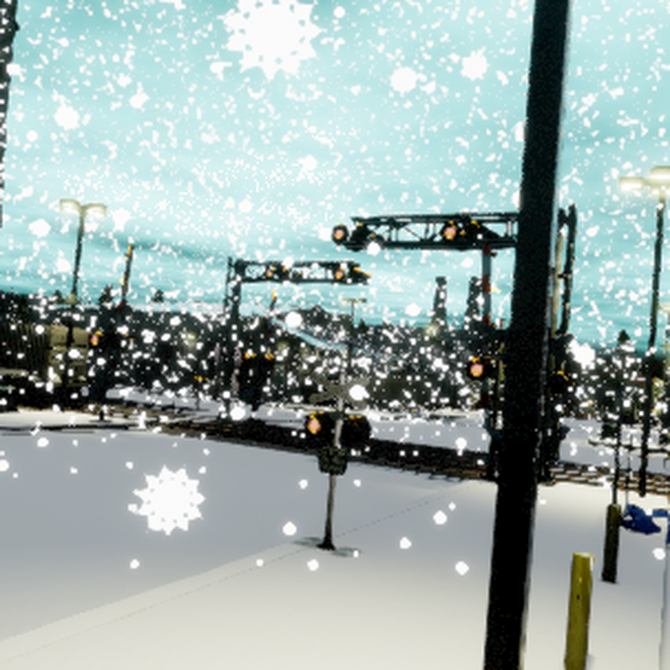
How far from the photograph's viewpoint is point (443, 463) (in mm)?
25775

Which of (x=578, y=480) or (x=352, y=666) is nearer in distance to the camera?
(x=352, y=666)

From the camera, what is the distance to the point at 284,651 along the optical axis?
692 centimetres

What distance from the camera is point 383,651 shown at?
284 inches

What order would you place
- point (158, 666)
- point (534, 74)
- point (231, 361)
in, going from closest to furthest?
point (534, 74)
point (158, 666)
point (231, 361)

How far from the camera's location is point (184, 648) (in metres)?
6.69

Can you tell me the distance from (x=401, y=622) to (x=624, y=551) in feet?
23.6

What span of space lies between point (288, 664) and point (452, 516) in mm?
9379

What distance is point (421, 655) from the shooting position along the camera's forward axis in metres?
7.23

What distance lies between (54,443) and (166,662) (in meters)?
18.5

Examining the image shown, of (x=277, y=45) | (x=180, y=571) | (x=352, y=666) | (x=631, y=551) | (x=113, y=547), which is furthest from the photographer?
(x=631, y=551)

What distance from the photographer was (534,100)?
13.0ft

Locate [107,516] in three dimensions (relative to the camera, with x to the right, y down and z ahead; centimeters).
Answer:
(-437, 347, 1315)

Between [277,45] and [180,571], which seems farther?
[180,571]

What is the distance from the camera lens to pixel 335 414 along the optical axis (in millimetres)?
11459

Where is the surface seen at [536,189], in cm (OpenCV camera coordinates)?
(107, -78, 390)

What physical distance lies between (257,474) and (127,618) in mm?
13359

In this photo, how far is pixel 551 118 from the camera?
390 centimetres

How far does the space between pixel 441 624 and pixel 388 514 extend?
650 cm

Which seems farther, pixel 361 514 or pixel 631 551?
pixel 361 514

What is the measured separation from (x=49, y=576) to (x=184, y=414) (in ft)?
96.8

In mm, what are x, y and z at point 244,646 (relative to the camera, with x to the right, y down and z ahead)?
(-923, 3099, 6924)

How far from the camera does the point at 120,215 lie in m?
6.88
